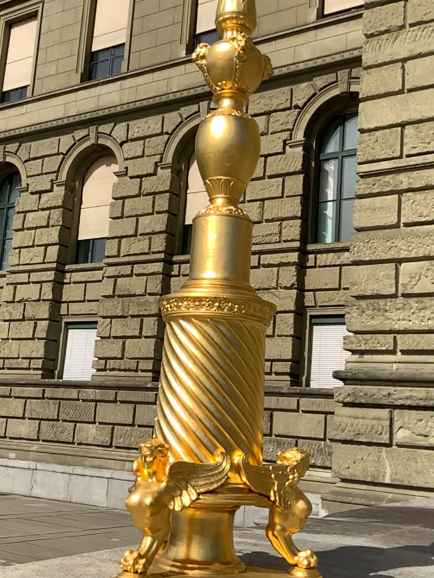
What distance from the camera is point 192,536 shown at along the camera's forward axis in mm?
2342

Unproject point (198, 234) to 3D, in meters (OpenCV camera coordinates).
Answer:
(-0.07, -0.20, 2.64)

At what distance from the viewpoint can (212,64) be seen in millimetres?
2766

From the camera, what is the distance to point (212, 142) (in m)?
2.68

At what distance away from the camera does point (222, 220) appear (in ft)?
8.57

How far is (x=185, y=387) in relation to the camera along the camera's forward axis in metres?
2.41

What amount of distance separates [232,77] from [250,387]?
1172 mm

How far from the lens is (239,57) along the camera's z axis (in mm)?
2746

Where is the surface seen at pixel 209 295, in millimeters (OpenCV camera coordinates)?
(-27, 22, 2504)

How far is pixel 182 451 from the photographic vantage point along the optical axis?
235 centimetres

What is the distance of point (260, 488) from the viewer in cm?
244

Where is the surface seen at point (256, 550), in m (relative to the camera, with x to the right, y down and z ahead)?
(0.14, 0.91, 2.52)

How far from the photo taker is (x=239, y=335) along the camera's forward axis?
2.50 meters
